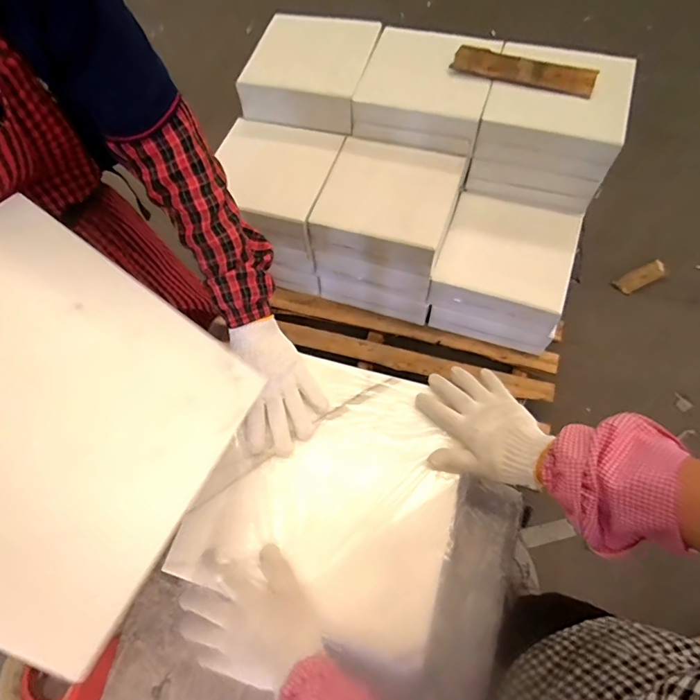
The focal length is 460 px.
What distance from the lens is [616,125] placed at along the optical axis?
43.89 inches

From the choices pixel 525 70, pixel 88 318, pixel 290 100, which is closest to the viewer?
pixel 88 318

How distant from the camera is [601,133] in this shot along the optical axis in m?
1.13

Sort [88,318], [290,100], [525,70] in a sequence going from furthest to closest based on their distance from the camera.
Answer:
[290,100] > [525,70] > [88,318]

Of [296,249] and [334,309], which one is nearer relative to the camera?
[296,249]

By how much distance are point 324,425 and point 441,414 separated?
149mm

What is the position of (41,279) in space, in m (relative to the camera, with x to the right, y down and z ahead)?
(-0.286, -0.065, 0.427)

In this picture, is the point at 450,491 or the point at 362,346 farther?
the point at 362,346

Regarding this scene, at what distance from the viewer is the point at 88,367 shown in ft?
1.44

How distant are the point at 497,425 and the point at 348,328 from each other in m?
0.89

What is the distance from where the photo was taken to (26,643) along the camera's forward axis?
339 mm

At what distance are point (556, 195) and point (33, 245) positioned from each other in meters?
1.19

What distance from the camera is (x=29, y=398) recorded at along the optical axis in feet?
1.34

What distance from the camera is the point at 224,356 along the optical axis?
50.6 centimetres

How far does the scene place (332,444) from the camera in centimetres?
58.2

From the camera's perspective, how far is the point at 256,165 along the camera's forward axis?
3.960 feet

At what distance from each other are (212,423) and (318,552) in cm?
20.2

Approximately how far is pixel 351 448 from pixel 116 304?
0.31m

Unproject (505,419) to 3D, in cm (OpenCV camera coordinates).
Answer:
(18.2, 8.2, 54.0)

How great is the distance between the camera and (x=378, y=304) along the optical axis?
4.344ft

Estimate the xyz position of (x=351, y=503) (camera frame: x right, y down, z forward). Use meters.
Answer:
(0.002, 0.189, 0.567)

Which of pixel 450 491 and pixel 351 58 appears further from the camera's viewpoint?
pixel 351 58

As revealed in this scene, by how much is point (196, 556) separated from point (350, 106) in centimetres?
112.5
